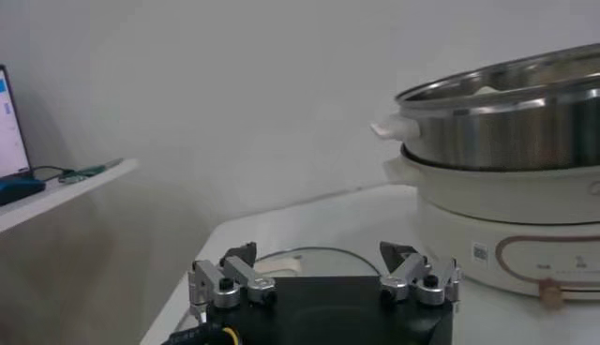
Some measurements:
Depth to the steamer near x=502, y=122, please. Measure in inches. Spell it out.
Eleven inches.
Estimate the distance from the camera to the surface at x=533, y=149. Measure in inches. Spell it out.
Ten inches.
depth of the surface at x=365, y=194
Measure in inches. Spell it out.
Twenty-seven inches.
